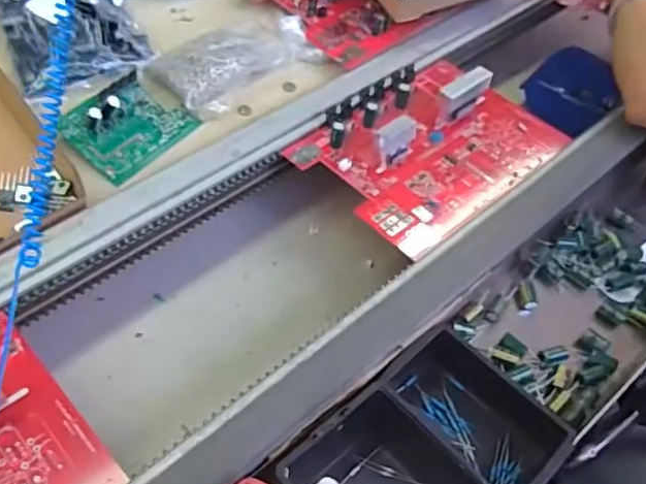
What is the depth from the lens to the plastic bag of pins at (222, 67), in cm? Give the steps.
Edges: (171, 94), (302, 28)
Actual span across the view: about 17.5 cm
Span in the image = sqrt((302 - 171)^2 + (94 - 28)^2) = 147 px
Focal length: about 590 px
Distance = focal length * actual span / span in the image = 590 * 17.5 / 147 = 70.2 cm
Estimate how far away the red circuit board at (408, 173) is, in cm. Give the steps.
Edges: (281, 153), (570, 139)
Actual span across the view: about 32.8 cm
Span in the image = sqrt((570 - 281)^2 + (153 - 139)^2) = 289 px
Distance = focal length * actual span / span in the image = 590 * 32.8 / 289 = 67.0 cm
